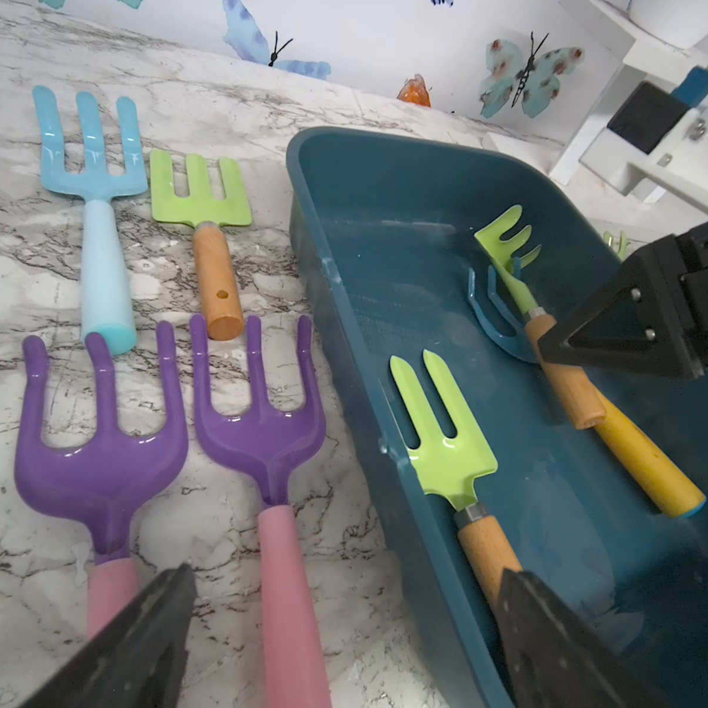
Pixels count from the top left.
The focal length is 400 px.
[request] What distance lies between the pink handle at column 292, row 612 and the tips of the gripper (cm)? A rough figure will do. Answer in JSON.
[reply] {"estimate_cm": 8}
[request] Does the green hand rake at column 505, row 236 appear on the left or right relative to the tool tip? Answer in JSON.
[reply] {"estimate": "right"}
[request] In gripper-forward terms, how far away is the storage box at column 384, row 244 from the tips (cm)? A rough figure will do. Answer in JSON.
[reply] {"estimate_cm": 28}
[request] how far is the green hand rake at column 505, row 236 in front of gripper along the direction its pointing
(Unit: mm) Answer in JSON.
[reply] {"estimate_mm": 299}
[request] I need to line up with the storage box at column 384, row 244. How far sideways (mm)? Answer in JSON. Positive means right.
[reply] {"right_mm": 35}
